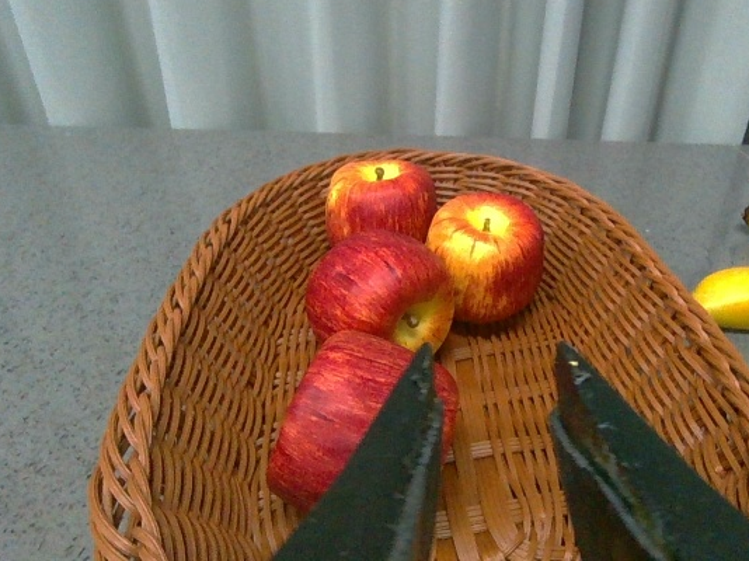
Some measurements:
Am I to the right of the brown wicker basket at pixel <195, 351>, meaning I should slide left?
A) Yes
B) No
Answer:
A) Yes
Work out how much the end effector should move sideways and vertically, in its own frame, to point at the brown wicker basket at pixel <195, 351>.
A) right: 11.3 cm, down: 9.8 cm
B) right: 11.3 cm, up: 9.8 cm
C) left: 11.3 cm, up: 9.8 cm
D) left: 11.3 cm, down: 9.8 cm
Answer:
D) left: 11.3 cm, down: 9.8 cm
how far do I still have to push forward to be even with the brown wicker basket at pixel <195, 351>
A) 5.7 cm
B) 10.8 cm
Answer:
B) 10.8 cm
